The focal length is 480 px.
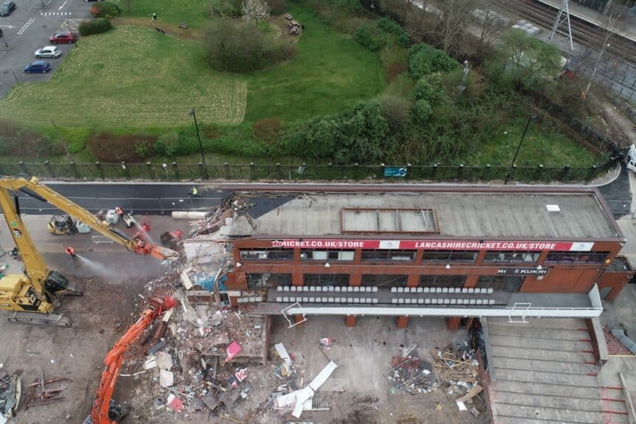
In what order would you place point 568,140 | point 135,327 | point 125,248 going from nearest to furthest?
1. point 135,327
2. point 125,248
3. point 568,140

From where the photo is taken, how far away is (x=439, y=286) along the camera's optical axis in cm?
3549

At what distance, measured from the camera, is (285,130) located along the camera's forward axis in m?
52.9

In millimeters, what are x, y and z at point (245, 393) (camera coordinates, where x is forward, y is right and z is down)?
(34054, -5128, 12919)

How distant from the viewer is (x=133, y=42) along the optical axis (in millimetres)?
67914

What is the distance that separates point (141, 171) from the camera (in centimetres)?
5093

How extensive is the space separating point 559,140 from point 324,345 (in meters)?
37.6

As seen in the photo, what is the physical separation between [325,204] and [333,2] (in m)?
47.4

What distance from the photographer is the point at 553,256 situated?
33.7 metres

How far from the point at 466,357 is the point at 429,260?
841cm

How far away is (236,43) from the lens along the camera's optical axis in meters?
61.3

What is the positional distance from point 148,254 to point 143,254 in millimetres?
1074

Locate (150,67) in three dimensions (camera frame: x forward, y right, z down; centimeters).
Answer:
(6341, -2237, -1922)

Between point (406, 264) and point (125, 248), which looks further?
point (125, 248)

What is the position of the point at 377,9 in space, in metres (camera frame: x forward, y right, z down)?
(72.44, 8.89, -30.48)

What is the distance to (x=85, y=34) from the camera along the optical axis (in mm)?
68798

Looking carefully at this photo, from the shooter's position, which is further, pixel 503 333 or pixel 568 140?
pixel 568 140

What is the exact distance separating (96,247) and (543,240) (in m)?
37.2

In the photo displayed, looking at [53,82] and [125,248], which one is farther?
[53,82]

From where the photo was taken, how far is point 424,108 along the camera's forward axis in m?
52.8

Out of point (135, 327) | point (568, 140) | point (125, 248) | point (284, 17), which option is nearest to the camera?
point (135, 327)

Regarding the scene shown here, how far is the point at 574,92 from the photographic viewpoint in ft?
186

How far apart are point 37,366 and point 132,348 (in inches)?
274
